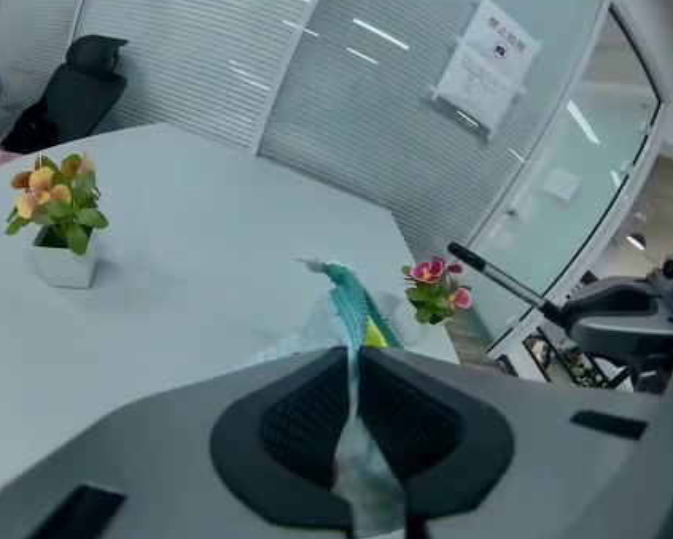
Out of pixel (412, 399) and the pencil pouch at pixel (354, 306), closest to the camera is pixel (412, 399).
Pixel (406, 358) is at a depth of 10 centimeters.
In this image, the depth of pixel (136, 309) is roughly 25 centimeters.
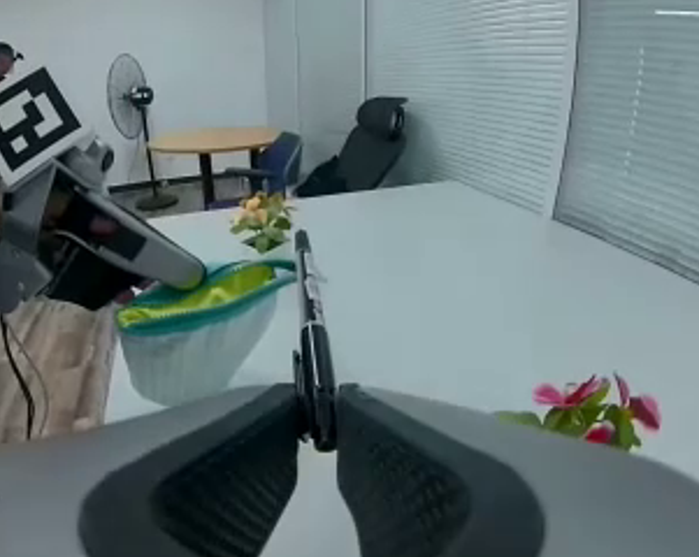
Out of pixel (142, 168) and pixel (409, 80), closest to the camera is pixel (409, 80).
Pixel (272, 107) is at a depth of 302 centimeters.
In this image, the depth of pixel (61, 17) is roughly 203 centimeters.
